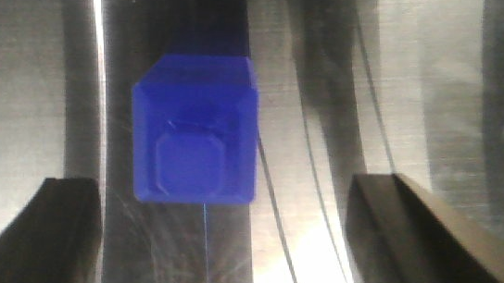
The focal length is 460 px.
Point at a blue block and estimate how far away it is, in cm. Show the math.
Pixel: (194, 101)
Opposite edges: (134, 127), (257, 130)
Span in the image = sqrt((257 - 134)**2 + (130 - 127)**2) = 123 px
Actual span ~ 4.3 cm
Distance from the camera = focal length * actual span / span in the image = 460 * 4.3 / 123 = 16.1 cm
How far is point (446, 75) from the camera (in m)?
0.23
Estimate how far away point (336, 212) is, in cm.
24.7
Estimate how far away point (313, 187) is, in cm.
24.5
